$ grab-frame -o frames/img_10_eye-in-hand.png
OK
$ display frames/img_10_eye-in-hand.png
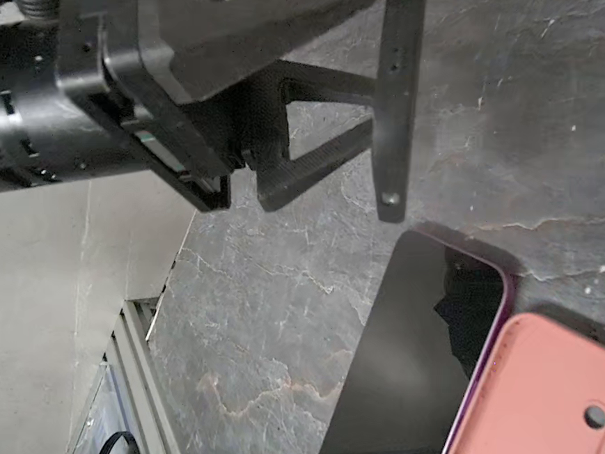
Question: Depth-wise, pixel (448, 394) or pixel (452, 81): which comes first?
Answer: pixel (448, 394)

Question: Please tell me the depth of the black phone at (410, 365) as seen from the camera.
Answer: 0.233 meters

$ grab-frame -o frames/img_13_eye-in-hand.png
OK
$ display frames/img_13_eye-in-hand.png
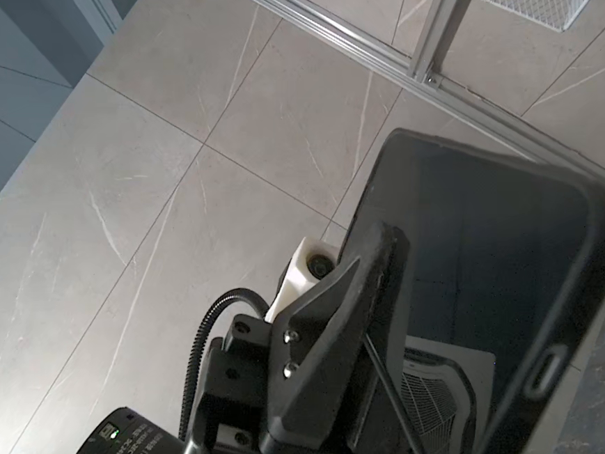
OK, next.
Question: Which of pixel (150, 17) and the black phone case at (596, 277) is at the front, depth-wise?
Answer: the black phone case at (596, 277)

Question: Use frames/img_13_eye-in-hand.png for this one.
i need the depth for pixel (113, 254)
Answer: 0.783 meters

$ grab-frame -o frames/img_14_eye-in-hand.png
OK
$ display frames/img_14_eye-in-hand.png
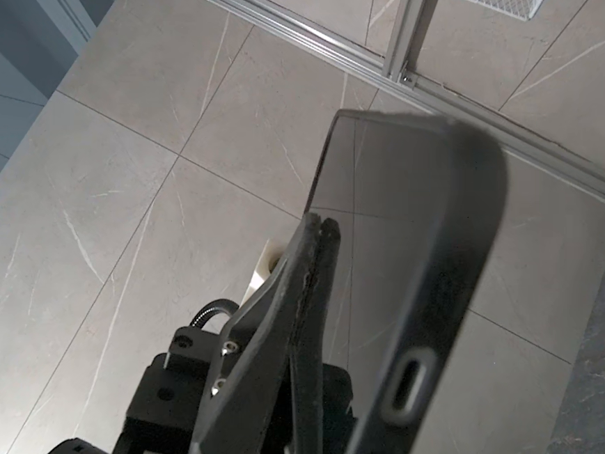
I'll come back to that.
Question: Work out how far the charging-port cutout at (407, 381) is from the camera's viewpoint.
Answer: 0.065 meters

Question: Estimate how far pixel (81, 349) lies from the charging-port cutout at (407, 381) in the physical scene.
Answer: 0.776 meters

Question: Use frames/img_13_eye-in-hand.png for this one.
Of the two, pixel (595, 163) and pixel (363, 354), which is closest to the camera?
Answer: pixel (363, 354)

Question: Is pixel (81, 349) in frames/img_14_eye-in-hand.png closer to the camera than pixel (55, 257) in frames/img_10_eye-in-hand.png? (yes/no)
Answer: no

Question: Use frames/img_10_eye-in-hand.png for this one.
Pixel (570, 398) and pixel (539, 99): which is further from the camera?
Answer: pixel (539, 99)

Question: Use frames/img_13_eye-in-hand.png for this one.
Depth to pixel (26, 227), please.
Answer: 0.797 meters

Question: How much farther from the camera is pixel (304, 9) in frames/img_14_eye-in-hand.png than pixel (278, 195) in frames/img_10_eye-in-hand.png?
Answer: 0.602 meters

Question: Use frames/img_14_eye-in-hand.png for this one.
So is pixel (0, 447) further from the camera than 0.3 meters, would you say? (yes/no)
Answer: yes

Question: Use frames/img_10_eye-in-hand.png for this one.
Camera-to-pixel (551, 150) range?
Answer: 0.204 meters

